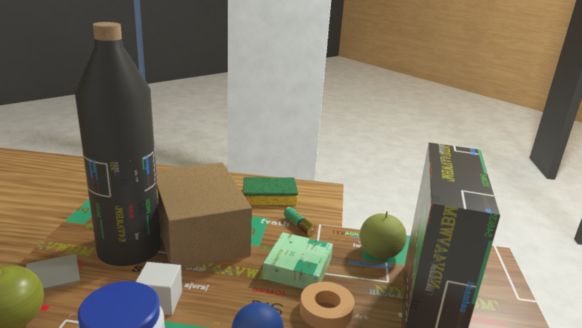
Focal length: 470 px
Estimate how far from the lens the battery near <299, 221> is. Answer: 743 millimetres, roughly.
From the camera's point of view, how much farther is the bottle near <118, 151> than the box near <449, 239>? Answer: Something like 112 millimetres.
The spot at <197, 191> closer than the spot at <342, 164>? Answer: yes
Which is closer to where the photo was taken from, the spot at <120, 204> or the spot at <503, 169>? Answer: the spot at <120, 204>
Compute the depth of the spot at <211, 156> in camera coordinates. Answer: Its depth is about 2457 millimetres.
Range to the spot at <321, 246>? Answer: Maybe 665 millimetres.
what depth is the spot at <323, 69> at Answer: 1882 millimetres, roughly.
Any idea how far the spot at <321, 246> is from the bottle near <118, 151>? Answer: Somewhere around 298 millimetres.
